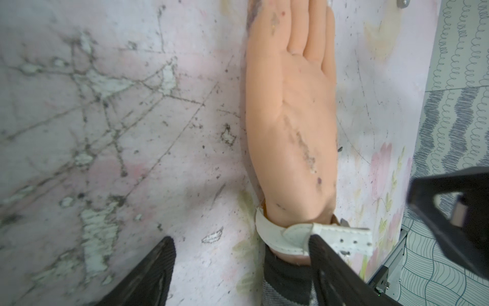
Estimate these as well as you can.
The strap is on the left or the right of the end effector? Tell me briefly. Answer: Compared with the jaws, the strap is off to the right.
